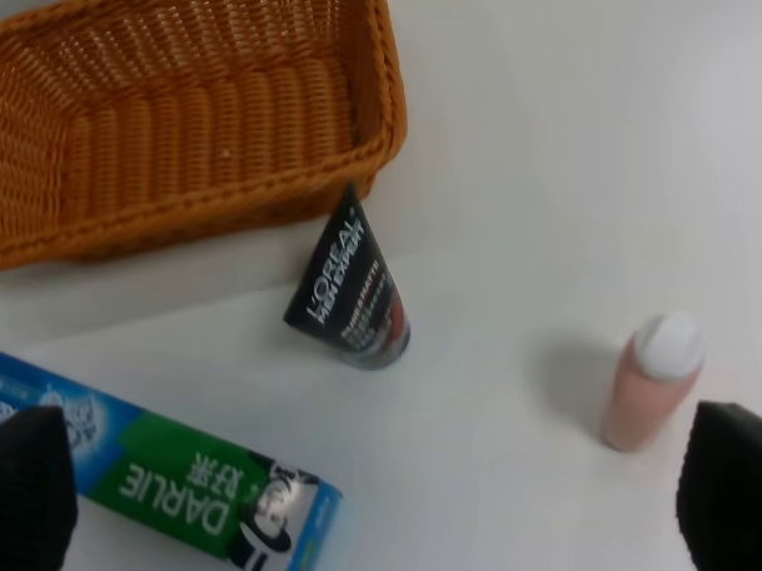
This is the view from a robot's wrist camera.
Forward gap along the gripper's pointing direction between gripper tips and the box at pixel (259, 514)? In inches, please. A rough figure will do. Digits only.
9
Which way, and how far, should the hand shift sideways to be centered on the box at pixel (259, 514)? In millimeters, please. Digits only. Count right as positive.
-57
